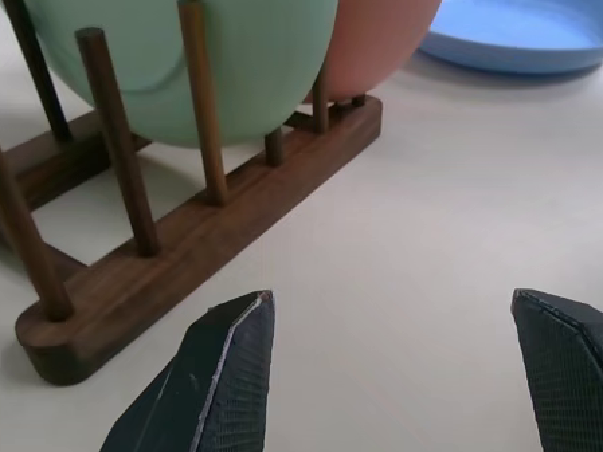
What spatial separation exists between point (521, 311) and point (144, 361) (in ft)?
0.425

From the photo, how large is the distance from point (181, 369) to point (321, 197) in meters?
0.186

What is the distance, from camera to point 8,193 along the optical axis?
14.5 centimetres

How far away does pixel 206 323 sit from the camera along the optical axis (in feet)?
0.271

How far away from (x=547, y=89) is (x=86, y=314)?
1.054 ft

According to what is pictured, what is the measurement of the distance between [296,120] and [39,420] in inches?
7.05

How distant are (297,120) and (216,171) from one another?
3.21 inches

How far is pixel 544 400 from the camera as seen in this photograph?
85mm

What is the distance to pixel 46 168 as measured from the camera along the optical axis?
0.249 m

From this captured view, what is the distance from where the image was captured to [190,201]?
8.63 inches

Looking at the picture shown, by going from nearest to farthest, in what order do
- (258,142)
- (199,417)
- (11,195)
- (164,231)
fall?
1. (199,417)
2. (11,195)
3. (164,231)
4. (258,142)

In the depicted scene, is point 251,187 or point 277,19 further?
point 251,187

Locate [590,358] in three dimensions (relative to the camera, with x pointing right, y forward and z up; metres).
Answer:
(0.039, 0.068, -0.018)

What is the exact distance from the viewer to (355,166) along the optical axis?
275 mm

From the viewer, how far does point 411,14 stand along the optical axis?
0.775 ft

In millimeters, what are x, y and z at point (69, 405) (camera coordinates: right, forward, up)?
(-72, 165, -56)

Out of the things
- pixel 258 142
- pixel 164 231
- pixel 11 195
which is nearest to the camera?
pixel 11 195

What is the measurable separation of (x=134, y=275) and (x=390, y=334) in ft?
0.299

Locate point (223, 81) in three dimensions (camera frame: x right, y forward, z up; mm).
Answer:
(-27, 189, 50)

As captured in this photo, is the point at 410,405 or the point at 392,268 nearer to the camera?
the point at 410,405

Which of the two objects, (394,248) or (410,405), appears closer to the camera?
(410,405)

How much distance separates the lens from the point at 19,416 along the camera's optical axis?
162 millimetres

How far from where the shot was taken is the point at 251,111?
20.2 centimetres
